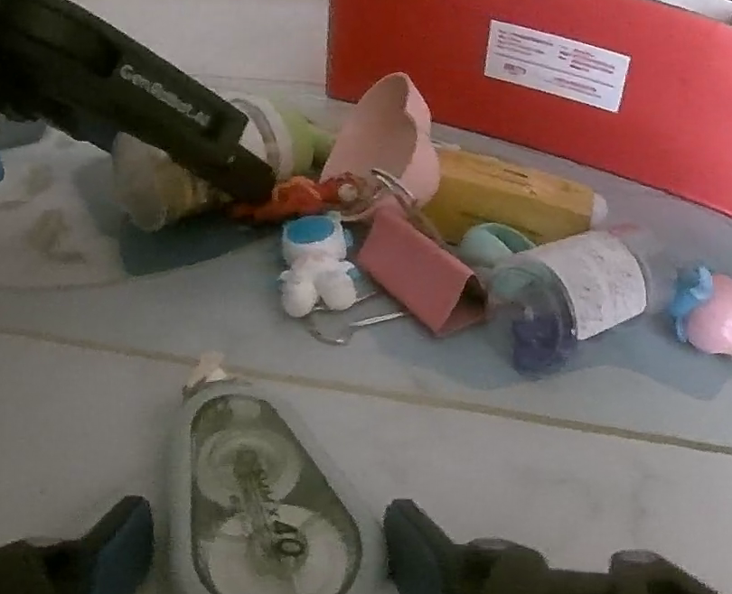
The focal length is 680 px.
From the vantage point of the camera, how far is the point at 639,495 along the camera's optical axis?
18.9 centimetres

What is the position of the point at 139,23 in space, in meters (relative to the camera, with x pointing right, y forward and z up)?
(-0.208, 0.583, 0.267)

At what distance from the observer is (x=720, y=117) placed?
31.8 centimetres

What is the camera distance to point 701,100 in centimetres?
31.7

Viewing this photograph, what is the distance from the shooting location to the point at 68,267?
25.2 centimetres

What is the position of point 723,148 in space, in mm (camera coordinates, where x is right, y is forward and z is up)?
(198, 327, 84)

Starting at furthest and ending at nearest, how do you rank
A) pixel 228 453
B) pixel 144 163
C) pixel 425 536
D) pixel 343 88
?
pixel 343 88, pixel 144 163, pixel 228 453, pixel 425 536

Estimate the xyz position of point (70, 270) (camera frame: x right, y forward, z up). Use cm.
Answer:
(-11.7, 25.0, 1.2)

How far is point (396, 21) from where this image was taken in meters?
0.365

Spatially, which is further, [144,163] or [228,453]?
[144,163]

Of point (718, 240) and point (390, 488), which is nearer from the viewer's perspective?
point (390, 488)

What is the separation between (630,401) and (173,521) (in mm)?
161

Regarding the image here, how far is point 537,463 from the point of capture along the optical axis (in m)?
0.195

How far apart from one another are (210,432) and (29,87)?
0.112 metres

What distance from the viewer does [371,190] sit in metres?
0.253

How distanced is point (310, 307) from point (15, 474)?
116 millimetres

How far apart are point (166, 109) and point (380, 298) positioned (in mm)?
108

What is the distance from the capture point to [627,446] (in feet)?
0.672

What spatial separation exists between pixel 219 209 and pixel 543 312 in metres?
0.150

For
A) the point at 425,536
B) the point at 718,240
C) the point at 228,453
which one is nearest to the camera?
the point at 425,536

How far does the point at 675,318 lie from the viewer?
0.773 feet

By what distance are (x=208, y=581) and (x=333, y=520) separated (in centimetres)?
3.1

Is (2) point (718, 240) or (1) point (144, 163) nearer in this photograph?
(1) point (144, 163)
